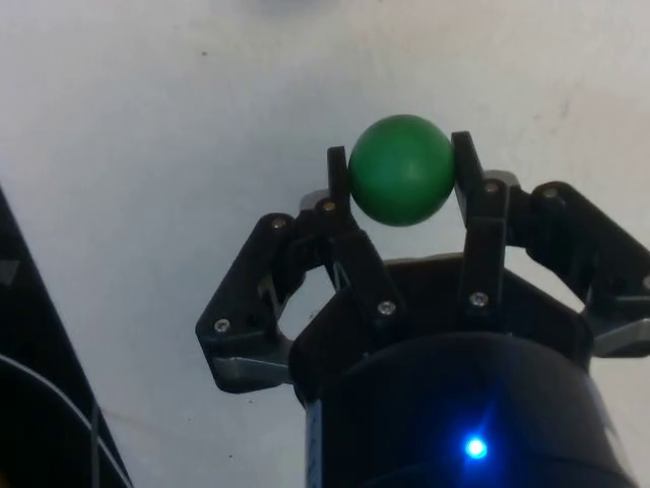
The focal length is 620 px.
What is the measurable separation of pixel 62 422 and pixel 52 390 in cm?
4.4

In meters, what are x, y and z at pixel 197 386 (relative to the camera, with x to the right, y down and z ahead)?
(-0.120, 0.123, 0.575)

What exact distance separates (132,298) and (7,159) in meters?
0.144

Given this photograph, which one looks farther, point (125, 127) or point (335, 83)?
point (125, 127)

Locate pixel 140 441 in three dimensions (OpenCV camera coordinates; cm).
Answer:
(-18.9, 19.0, 63.2)

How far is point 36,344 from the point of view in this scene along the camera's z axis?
57.1 cm

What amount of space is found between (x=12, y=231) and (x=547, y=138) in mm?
410

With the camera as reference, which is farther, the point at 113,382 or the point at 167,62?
the point at 113,382

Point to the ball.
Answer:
(400, 169)

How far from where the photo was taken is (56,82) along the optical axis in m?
0.421

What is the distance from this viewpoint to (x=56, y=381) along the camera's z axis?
597 mm

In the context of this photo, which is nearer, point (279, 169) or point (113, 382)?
point (279, 169)

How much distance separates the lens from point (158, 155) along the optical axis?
0.442 m

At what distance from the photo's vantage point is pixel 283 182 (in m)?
0.442

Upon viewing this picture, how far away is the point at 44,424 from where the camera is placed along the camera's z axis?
25.03 inches

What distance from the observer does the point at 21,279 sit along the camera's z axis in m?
0.527

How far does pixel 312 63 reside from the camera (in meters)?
0.391

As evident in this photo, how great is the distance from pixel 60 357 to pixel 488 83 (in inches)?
17.47
